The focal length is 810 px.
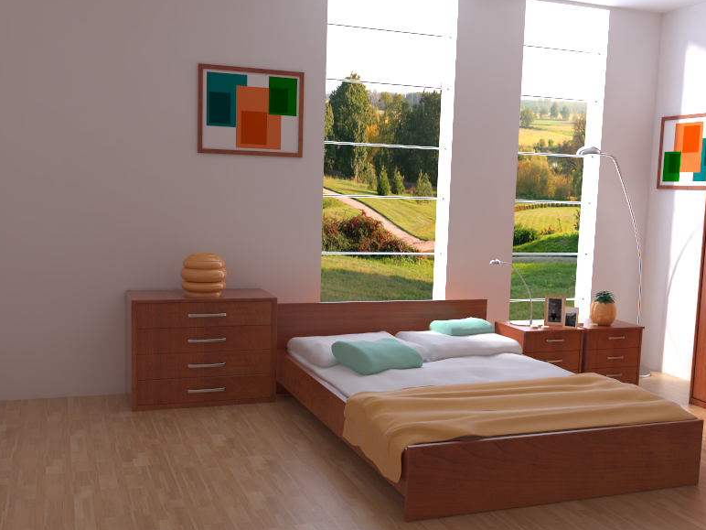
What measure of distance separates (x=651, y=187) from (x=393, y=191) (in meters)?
2.40

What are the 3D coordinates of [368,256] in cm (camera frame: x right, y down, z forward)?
(14, -8, 753)

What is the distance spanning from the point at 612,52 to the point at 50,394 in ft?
14.4

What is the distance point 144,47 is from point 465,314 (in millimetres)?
2553

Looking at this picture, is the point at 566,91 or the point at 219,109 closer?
the point at 219,109

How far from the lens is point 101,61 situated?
4636 mm

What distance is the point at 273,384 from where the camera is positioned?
15.5 ft

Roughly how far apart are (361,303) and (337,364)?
0.76m

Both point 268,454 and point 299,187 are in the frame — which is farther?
point 299,187

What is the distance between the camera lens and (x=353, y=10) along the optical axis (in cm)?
727

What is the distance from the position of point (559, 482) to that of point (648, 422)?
0.51 metres

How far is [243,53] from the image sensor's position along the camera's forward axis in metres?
4.90

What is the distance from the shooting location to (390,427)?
10.8ft

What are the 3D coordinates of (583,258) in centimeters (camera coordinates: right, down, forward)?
(172, -5, 601)

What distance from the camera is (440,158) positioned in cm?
559

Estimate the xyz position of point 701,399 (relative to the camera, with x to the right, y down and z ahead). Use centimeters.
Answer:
(213, 82, 489)

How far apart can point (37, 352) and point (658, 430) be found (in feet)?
11.0

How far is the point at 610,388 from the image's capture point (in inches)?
153

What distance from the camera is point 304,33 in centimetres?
502

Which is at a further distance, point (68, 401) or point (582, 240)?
point (582, 240)

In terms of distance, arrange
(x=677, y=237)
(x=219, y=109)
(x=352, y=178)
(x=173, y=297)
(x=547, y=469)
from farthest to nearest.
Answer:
(x=352, y=178), (x=677, y=237), (x=219, y=109), (x=173, y=297), (x=547, y=469)

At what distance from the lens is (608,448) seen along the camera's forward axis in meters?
3.37

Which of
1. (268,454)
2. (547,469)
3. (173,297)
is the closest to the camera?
(547,469)
